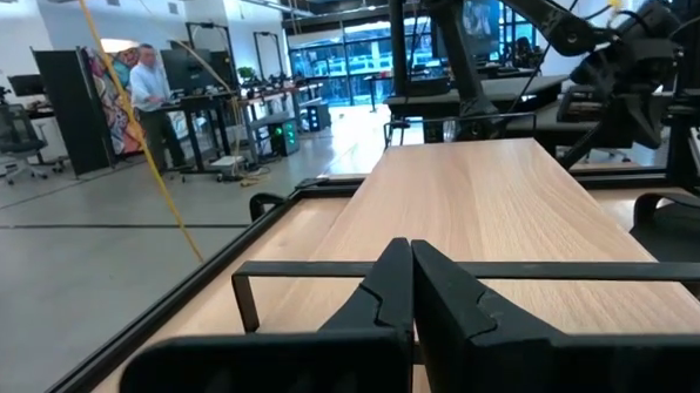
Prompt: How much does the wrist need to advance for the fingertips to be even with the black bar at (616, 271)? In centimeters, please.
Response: 2.3 cm

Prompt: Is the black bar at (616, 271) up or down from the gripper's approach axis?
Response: down

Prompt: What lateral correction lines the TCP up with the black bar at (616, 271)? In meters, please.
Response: 0.078 m right

